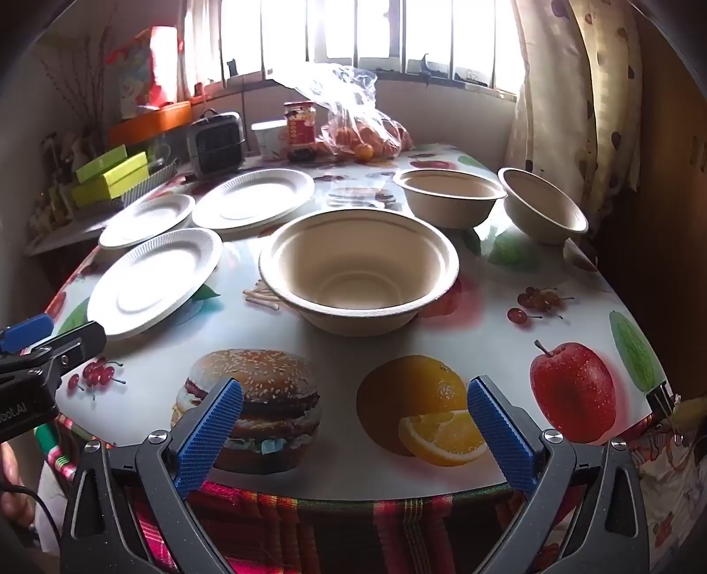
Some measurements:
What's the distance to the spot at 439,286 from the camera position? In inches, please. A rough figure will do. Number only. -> 6
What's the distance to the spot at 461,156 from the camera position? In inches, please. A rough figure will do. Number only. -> 21
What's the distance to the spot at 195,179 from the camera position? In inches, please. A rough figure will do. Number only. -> 19
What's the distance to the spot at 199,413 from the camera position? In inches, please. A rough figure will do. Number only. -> 3
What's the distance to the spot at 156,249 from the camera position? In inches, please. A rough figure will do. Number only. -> 11
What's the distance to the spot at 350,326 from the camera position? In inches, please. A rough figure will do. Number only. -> 6
